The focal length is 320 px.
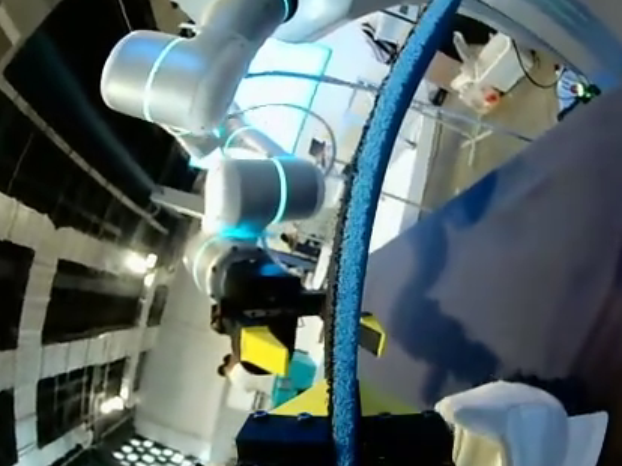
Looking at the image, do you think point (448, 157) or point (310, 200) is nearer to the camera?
point (310, 200)

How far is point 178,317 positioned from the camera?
6472mm

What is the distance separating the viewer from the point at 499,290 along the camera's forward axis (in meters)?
0.31

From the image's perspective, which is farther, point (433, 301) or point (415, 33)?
point (433, 301)

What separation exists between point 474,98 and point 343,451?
2444 mm

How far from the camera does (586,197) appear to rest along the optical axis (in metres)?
0.21

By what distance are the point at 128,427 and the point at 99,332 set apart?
8.854ft

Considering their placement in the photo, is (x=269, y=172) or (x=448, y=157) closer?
(x=269, y=172)

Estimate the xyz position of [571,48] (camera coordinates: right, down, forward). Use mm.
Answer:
(480, -377, 377)

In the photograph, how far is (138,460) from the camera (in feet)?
16.68

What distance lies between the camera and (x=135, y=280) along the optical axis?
647.6 centimetres

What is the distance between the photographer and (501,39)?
4.941 feet

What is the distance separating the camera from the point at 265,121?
6.378 ft

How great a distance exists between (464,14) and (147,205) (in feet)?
23.07

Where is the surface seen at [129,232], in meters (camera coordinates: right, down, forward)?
(-3.828, -0.090, 5.936)

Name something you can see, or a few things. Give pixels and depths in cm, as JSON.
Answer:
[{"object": "shoe", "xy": [523, 462], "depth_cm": 11.3}, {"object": "insole", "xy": [350, 313], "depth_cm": 7.4}]

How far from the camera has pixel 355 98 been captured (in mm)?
3097

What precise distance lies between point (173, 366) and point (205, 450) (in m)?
2.16
